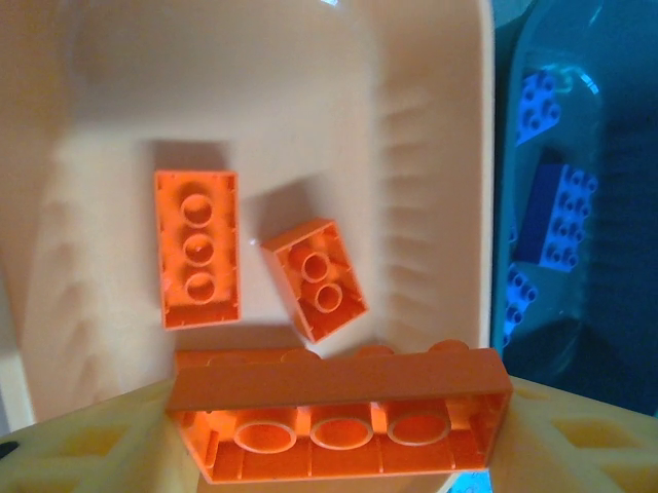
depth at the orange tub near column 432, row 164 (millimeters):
180
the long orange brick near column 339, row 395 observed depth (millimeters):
73
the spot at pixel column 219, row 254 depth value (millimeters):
169
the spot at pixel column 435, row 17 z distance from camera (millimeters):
158
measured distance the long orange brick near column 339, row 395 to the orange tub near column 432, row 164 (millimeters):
133
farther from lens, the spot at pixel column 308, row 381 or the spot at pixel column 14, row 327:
spot at pixel column 14, row 327
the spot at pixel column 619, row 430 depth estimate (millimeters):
67
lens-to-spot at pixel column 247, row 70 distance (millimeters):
171
